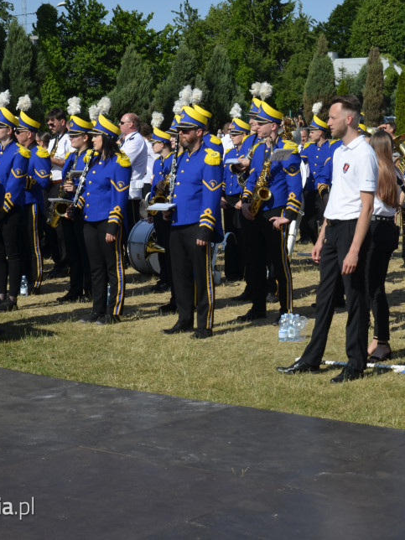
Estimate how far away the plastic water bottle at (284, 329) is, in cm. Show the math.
Edges: (283, 313), (282, 341)
Real span ≈ 26.3 cm
Span in the image = √((283 - 282)² + (341 - 313)²) = 28 px
Focal length ≈ 980 px
Distance = focal length · real span / span in the image = 980 · 26.3 / 28 = 920.5 cm
